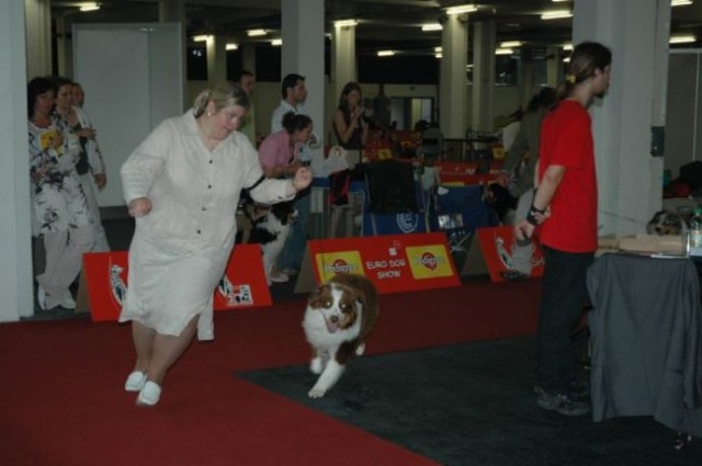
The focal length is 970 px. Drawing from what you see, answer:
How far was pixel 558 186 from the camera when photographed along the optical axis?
15.2 ft

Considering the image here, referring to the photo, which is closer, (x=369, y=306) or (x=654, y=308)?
(x=654, y=308)

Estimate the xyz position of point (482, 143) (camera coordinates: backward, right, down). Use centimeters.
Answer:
(-2133, 288, -197)

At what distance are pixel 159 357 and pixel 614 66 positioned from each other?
5217 millimetres

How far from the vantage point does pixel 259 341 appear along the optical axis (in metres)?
6.50

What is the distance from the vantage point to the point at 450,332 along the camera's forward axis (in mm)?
6887

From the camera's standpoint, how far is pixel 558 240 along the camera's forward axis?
4.68m

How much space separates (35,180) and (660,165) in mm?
5305

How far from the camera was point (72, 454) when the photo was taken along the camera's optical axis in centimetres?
419

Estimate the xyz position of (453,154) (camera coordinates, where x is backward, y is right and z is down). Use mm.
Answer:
(-21312, 2248, -1731)

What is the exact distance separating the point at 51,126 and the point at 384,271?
299 cm

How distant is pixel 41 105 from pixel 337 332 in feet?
10.2

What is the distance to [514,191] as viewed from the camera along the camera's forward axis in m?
8.31

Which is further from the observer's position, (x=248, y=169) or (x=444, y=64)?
(x=444, y=64)

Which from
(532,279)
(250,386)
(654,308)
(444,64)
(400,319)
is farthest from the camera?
(444,64)

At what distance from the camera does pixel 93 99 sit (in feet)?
44.4

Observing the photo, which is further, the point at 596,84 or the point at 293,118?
the point at 293,118

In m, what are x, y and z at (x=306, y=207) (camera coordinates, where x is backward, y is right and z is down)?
(-9.02, -0.41, -0.23)

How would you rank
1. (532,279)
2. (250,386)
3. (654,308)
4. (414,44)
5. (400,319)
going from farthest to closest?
(414,44) > (532,279) > (400,319) > (250,386) > (654,308)

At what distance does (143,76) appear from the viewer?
13.7 metres

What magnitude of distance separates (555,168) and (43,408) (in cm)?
279

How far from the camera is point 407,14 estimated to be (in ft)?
79.3

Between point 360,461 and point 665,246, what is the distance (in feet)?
6.16
